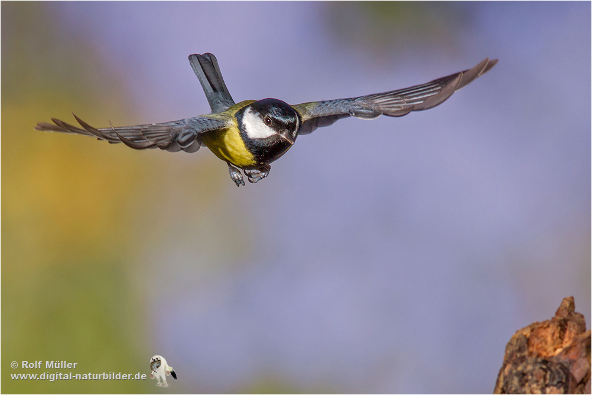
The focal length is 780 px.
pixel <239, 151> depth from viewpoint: 36.8 centimetres
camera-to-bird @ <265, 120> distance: 35.7 centimetres
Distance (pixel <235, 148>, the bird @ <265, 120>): 2.1 centimetres
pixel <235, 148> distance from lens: 36.7 centimetres
